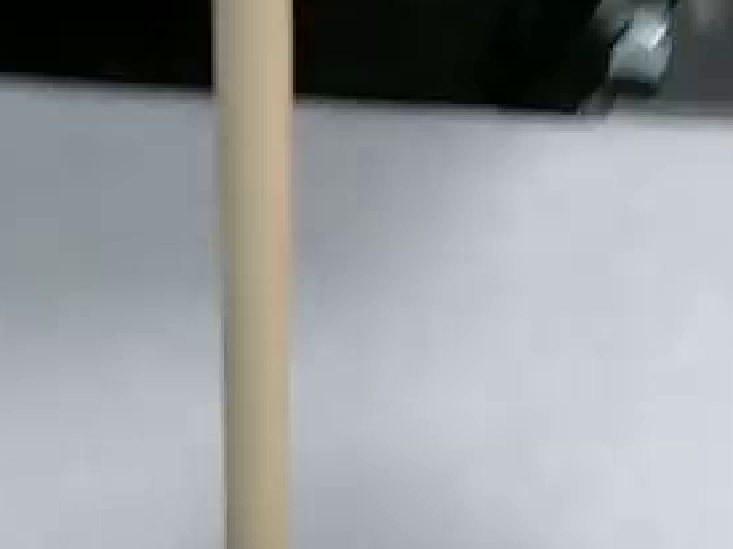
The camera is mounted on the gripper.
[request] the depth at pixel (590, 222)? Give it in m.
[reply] 0.421 meters
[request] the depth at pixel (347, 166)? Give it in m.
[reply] 0.420 meters
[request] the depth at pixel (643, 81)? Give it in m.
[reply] 0.629 meters
